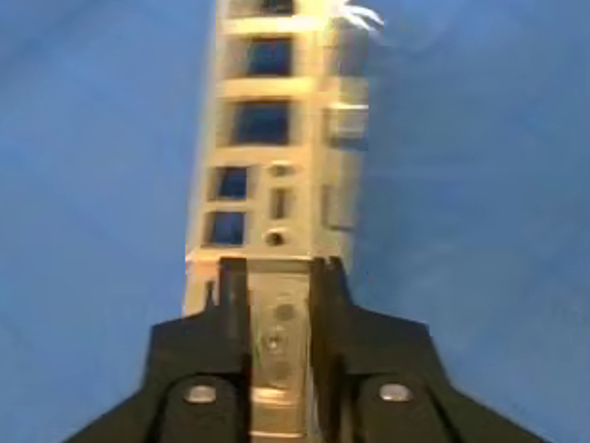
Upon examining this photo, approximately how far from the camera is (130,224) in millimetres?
213

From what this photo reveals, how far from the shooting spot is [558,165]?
214mm

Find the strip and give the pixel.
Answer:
(272, 125)

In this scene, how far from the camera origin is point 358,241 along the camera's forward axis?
205 mm

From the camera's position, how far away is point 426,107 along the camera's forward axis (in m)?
0.23

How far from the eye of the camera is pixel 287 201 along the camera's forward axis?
7.24 inches

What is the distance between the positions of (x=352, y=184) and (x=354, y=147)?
1.2 cm

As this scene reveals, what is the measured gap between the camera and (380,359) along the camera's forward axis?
132 millimetres

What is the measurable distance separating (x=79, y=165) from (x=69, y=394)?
0.222 feet

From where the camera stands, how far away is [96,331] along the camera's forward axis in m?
0.20

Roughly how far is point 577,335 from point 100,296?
11.1 cm

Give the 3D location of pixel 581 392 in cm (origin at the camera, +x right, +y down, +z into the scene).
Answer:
(6.1, 3.7, 18.0)

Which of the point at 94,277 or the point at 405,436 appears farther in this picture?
the point at 94,277

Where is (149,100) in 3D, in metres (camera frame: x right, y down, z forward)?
(-0.042, -0.034, 0.237)

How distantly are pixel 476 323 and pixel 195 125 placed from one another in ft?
0.31

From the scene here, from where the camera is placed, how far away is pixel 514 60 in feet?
0.77

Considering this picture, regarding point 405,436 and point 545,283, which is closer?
point 405,436
